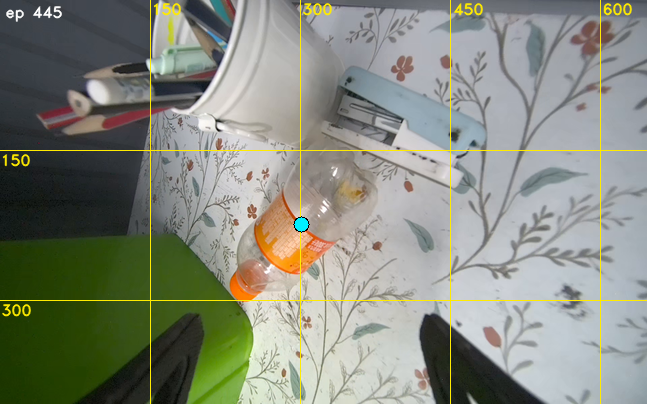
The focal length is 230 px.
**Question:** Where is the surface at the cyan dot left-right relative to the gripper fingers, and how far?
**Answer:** Left by 0.6 cm

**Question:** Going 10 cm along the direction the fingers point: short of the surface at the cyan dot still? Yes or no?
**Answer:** No

